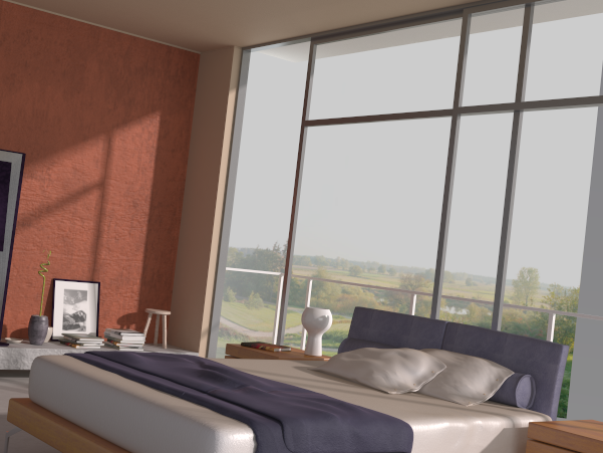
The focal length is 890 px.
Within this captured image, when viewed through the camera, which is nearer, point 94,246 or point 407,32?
point 407,32

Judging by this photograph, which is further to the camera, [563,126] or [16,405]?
[563,126]

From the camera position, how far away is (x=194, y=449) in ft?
11.5

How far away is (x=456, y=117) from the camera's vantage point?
20.6ft

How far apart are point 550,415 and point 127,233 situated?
4645mm

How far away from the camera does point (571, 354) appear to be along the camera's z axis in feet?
82.5

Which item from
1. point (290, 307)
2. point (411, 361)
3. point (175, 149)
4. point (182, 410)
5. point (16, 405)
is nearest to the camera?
point (182, 410)

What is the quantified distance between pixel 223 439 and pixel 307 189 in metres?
21.9

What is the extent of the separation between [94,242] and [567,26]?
20576 millimetres

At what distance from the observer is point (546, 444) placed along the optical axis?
442 centimetres

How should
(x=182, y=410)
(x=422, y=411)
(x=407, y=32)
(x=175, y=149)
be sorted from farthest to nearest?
(x=175, y=149)
(x=407, y=32)
(x=422, y=411)
(x=182, y=410)

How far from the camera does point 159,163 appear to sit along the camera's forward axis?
336 inches

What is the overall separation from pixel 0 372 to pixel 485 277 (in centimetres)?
1934

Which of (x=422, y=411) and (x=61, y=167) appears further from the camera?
(x=61, y=167)

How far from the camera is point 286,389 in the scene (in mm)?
4430

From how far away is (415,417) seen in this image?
421 centimetres

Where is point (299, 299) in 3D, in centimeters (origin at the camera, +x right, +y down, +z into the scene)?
(-6, 207, 2515)

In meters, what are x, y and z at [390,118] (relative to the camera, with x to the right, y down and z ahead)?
(0.68, -0.83, 6.83)

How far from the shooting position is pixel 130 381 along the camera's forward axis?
4.25 meters

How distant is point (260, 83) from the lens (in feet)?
83.2

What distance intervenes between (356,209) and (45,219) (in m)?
17.9

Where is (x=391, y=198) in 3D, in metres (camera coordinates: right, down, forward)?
(2.54, -0.79, 25.27)

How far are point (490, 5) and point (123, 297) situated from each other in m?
4.29
